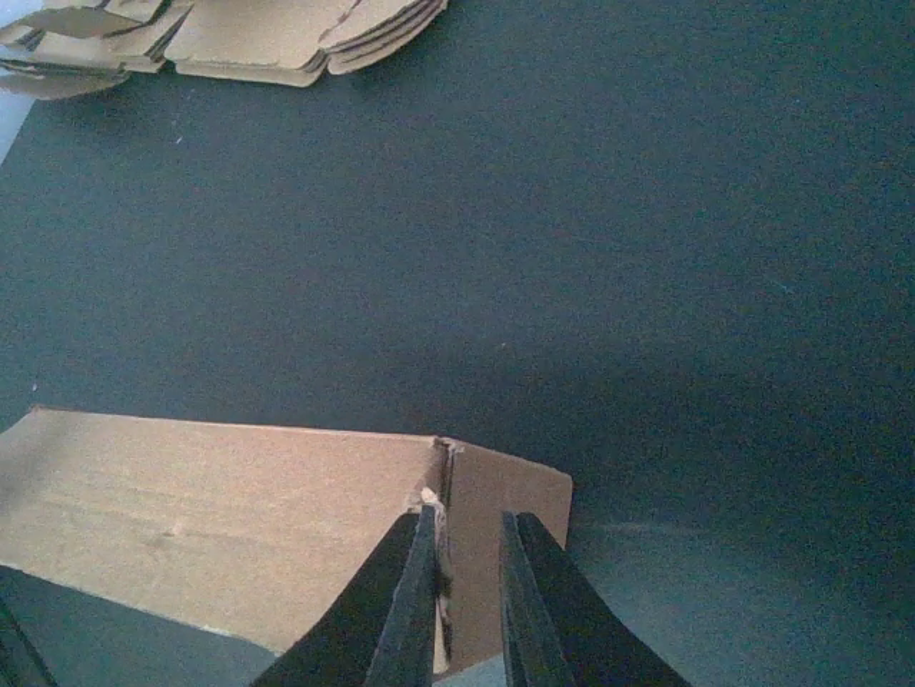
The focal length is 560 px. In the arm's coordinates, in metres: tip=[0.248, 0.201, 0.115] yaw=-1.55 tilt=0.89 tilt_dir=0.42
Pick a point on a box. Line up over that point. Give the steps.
Box: pixel (166, 518)
Spot straight below the gripper: (607, 541)
Gap right in the picture ≈ -0.084 m
Gap up in the picture ≈ 0.005 m
Picture right, in the arm's axes = (cos(yaw), sin(yaw)) = (cos(-1.55), sin(-1.55)) = (0.021, -1.000)
Picture up, in the arm's axes = (-sin(yaw), cos(yaw)) = (1.000, 0.021)
Move = gap right × picture right + gap up × picture up = -0.084 × (0.021, -1.000) + 0.005 × (1.000, 0.021) = (0.003, 0.084) m
Target = tip + move = (0.248, 0.201) + (0.003, 0.084) = (0.251, 0.285) m
Distance to move = √(0.003² + 0.084²) = 0.084 m
Lined up before moving (within 0.02 m)? 0.084 ≥ 0.02, so no
